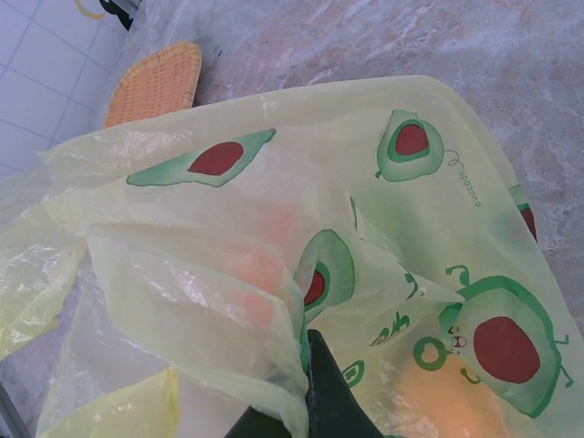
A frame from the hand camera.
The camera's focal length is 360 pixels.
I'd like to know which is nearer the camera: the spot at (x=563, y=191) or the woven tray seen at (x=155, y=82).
the spot at (x=563, y=191)
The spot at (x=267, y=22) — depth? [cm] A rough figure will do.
42 centimetres
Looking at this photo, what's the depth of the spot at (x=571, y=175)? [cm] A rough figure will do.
21 centimetres
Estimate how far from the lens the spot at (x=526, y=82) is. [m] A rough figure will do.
0.24 metres
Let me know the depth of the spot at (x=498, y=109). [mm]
246 millimetres
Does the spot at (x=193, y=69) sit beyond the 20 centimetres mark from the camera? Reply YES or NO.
YES
